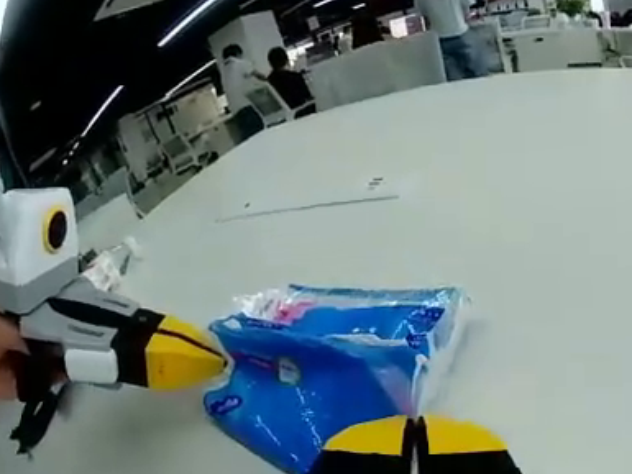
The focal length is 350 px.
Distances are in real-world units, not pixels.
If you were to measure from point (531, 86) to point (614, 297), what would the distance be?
56.9 centimetres

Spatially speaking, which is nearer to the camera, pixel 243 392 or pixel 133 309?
pixel 243 392

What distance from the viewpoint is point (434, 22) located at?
6.791 ft

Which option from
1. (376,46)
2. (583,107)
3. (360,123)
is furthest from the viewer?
(376,46)

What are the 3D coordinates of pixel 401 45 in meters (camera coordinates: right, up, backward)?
(0.223, 0.588, -0.916)

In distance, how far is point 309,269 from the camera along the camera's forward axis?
27.7cm

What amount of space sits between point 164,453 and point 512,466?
0.203 m

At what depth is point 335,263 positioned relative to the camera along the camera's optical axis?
0.882ft

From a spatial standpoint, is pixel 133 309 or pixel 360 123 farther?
pixel 360 123

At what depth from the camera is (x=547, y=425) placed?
0.325ft

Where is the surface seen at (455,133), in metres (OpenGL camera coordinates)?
(0.177, 0.140, -0.415)

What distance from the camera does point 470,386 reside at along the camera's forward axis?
0.438 feet

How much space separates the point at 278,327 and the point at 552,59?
3.021 m

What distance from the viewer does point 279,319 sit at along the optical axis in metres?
0.190

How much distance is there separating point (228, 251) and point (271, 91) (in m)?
2.766

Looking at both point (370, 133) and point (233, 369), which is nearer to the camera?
point (233, 369)

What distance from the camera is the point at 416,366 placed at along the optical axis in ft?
0.404

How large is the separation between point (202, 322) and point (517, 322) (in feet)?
0.792

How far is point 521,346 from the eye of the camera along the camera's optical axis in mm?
136

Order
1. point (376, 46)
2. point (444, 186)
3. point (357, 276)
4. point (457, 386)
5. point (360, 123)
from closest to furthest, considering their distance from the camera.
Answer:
point (457, 386), point (357, 276), point (444, 186), point (360, 123), point (376, 46)

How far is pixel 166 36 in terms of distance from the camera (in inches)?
174.27

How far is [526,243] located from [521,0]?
5.928 m

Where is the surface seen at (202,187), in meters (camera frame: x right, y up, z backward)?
(-0.269, 0.115, -0.778)
